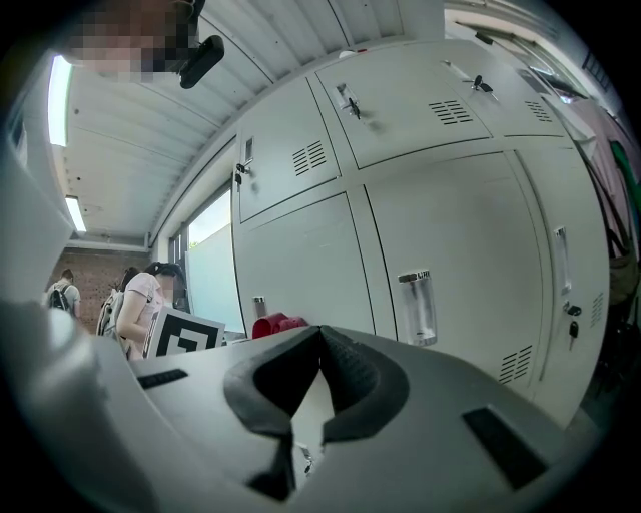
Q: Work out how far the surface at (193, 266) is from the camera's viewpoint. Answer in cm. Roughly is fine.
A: 194
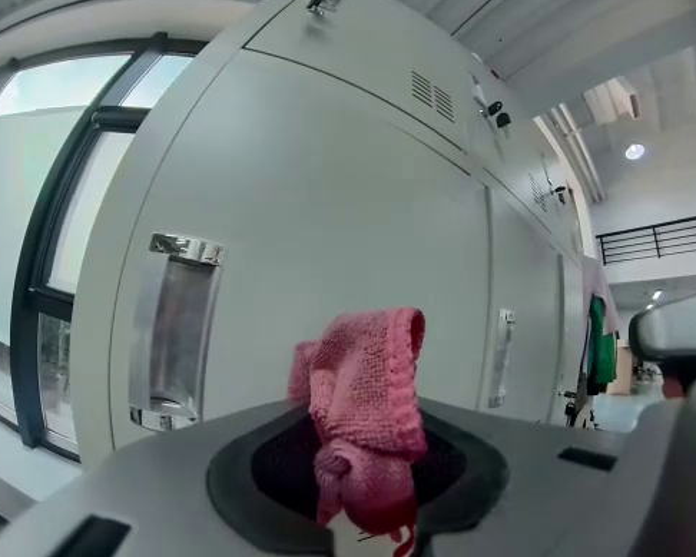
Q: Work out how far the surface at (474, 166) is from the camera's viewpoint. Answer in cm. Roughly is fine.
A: 23
